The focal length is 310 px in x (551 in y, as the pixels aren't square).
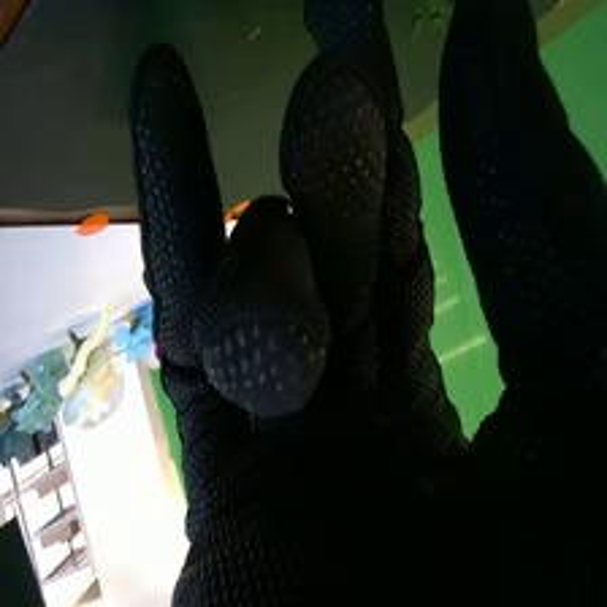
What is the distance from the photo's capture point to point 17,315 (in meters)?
0.183

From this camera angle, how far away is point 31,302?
7.05 inches

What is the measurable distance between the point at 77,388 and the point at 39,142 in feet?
0.967

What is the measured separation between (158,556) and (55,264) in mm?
3547

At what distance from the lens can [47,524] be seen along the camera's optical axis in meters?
4.242

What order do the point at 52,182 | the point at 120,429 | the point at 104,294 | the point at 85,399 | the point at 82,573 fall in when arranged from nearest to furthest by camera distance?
1. the point at 52,182
2. the point at 104,294
3. the point at 85,399
4. the point at 120,429
5. the point at 82,573

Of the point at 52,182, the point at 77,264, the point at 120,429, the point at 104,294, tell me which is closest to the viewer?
the point at 52,182

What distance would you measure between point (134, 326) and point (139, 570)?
358.7 cm

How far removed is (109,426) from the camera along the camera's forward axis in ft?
10.148

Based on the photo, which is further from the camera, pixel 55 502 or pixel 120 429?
pixel 55 502

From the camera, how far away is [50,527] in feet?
13.774

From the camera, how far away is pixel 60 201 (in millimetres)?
121

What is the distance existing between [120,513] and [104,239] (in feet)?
12.156

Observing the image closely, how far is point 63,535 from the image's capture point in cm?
419.4

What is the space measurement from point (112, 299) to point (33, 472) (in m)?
5.590

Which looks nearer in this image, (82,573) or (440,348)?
(440,348)

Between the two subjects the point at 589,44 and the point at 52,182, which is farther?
the point at 589,44

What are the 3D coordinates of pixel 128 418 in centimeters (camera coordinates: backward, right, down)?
(-304.4, -178.0, 66.5)

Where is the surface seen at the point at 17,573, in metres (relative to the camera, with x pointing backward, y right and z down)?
(-0.680, -0.643, 0.341)

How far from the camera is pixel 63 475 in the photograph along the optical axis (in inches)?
158.77

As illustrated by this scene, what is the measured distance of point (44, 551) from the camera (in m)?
4.270

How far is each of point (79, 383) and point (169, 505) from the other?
3.124 metres

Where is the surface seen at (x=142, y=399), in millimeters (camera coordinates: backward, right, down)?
(-3010, -1624, 551)
